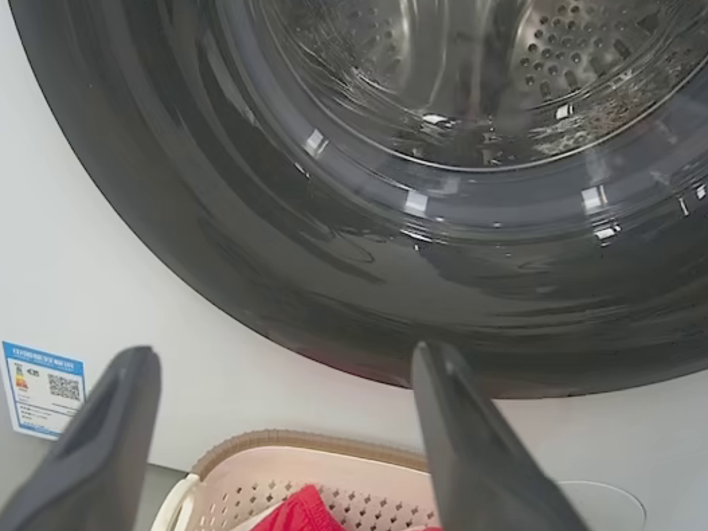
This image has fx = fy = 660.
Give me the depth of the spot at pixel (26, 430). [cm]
57.6 centimetres

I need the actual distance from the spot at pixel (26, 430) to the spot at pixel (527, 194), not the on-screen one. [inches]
19.2 inches

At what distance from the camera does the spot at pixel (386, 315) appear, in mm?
417 millimetres

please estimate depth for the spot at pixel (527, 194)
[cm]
40.5 centimetres

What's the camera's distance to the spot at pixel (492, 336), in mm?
431 millimetres

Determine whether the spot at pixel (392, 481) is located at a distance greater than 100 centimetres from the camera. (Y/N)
N

